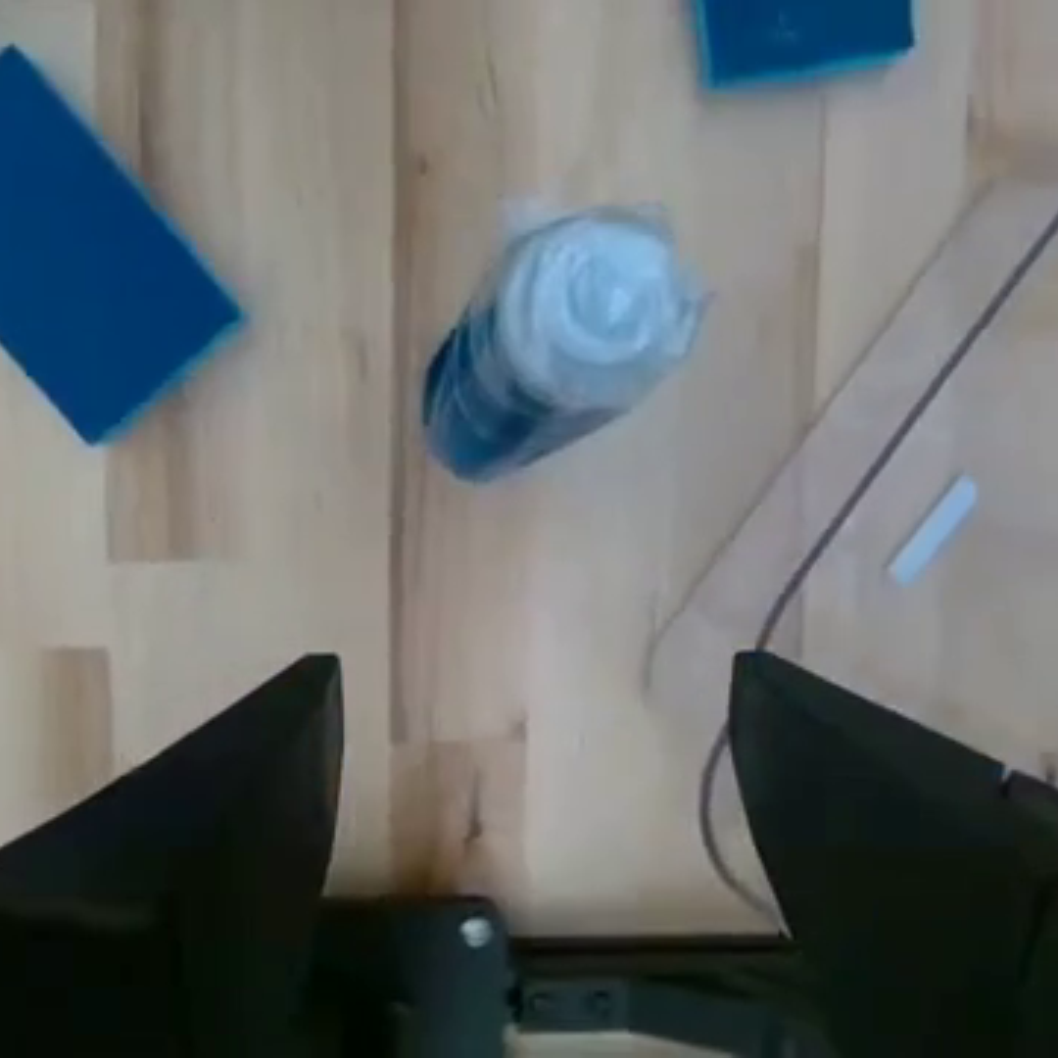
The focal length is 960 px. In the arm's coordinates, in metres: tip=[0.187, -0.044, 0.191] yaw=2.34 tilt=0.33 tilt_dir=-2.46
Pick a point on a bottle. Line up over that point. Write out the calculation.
Bottle: at (559, 342)
Spot straight below the gripper: (473, 584)
Error right in the image: about 0.006 m
Error up in the image: about 0.048 m
Image right, in the arm's axes = (cos(yaw), sin(yaw)) = (cos(2.34), sin(2.34)) = (-0.696, 0.718)
Image up, in the arm's axes = (-sin(yaw), cos(yaw)) = (-0.718, -0.696)
Move = error right * image right + error up * image up = 0.006 * (-0.696, 0.718) + 0.048 * (-0.718, -0.696) = (-0.039, -0.029) m
Goal = tip + move = (0.187, -0.044) + (-0.039, -0.029) = (0.148, -0.073) m
Distance to move = sqrt((-0.039)^2 + (-0.029)^2) = 0.049 m
Already lined up (within 0.02 m)? 0.049 >= 0.02, so no
